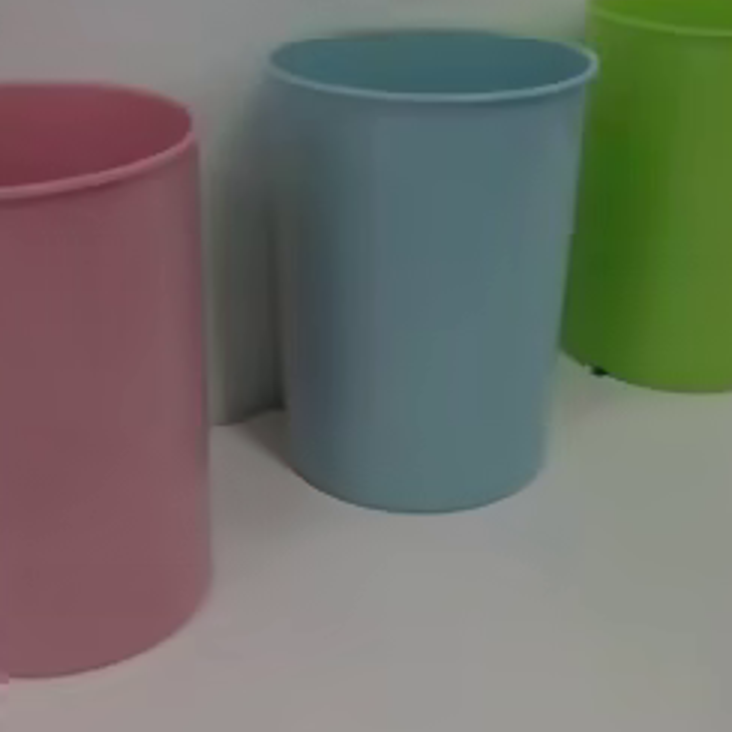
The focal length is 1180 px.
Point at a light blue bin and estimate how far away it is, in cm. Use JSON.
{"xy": [421, 229], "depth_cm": 55.3}
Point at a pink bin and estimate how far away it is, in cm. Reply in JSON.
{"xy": [22, 349], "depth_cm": 44.4}
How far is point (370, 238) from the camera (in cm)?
56.2
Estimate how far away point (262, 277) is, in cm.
69.3
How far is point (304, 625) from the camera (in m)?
0.555
